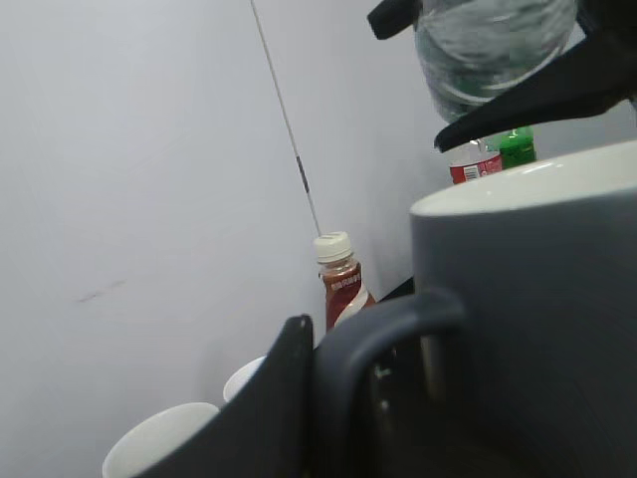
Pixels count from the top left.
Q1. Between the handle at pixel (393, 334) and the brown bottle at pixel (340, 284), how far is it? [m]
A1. Roughly 0.33 meters in a straight line.

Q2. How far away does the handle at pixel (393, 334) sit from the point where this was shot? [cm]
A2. 9 centimeters or so.

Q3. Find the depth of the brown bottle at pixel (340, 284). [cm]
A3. 42 centimeters from the camera.

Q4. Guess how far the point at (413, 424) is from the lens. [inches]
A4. It's roughly 3 inches from the lens.

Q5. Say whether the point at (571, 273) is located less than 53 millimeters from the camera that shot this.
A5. nope

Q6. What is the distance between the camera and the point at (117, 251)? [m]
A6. Around 0.45 meters.

